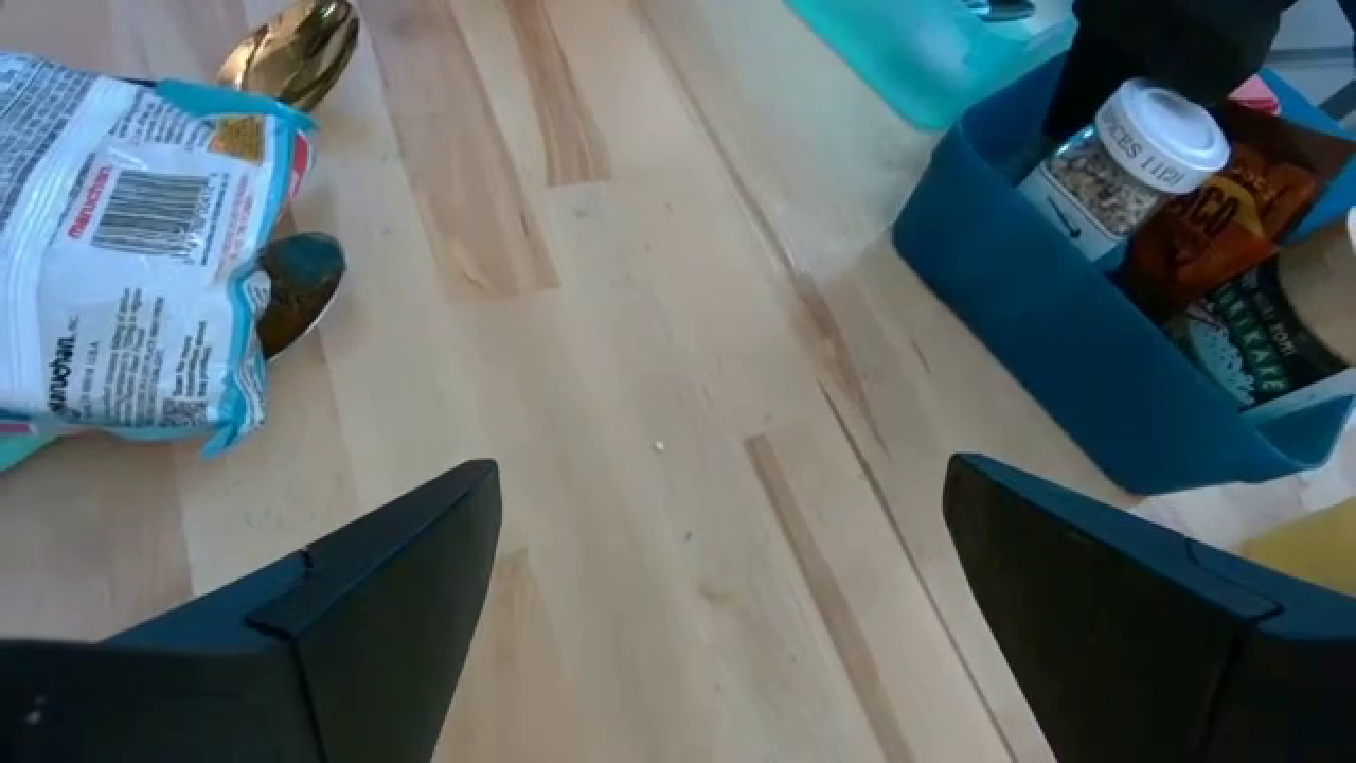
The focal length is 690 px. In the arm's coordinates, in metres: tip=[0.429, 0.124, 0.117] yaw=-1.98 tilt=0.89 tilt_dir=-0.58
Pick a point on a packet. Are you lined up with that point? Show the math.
Packet: at (153, 176)
Spot straight below the gripper: (627, 628)
Error right in the picture ≈ -0.147 m
Error up in the picture ≈ 0.105 m
Picture right, in the arm's axes = (cos(yaw), sin(yaw)) = (cos(-1.98), sin(-1.98)) = (-0.398, -0.917)
Picture up, in the arm's axes = (-sin(yaw), cos(yaw)) = (0.917, -0.398)
Move = error right × picture right + error up × picture up = -0.147 × (-0.398, -0.917) + 0.105 × (0.917, -0.398) = (0.155, 0.093) m
Goal = tip + move = (0.429, 0.124) + (0.155, 0.093) = (0.584, 0.217) m
Distance to move = √(0.155² + 0.093²) = 0.181 m
Lined up (within 0.02 m)? 0.181 ≥ 0.02, so no
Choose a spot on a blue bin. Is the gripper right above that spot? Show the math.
Blue bin: at (1147, 414)
Spot straight below the gripper: (627, 628)
Error right in the picture ≈ 0.200 m
Error up in the picture ≈ 0.084 m
Picture right, in the arm's axes = (cos(yaw), sin(yaw)) = (cos(-1.98), sin(-1.98)) = (-0.398, -0.917)
Picture up, in the arm's axes = (-sin(yaw), cos(yaw)) = (0.917, -0.398)
Move = error right × picture right + error up × picture up = 0.200 × (-0.398, -0.917) + 0.084 × (0.917, -0.398) = (-0.003, -0.217) m
Goal = tip + move = (0.429, 0.124) + (-0.003, -0.217) = (0.426, -0.093) m
Distance to move = √((-0.003)² + (-0.217)²) = 0.217 m
Lined up (within 0.02 m)? 0.217 ≥ 0.02, so no
